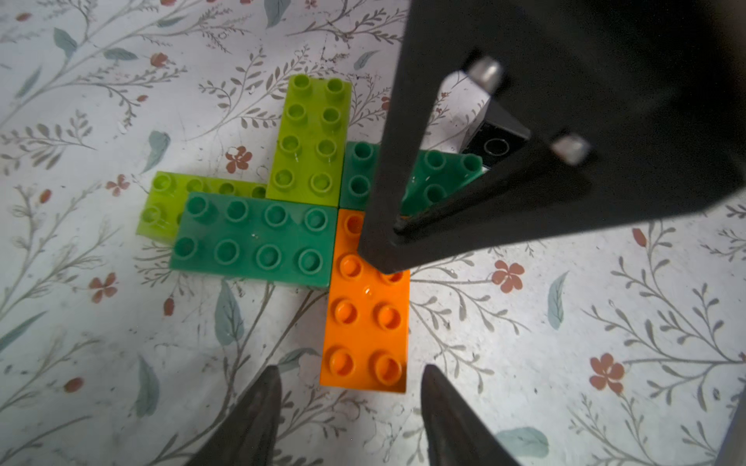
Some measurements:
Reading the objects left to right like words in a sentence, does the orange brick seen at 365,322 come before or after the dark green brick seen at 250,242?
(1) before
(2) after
(2) after
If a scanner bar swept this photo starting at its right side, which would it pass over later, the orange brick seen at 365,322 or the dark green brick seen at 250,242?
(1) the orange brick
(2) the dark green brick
(2) the dark green brick
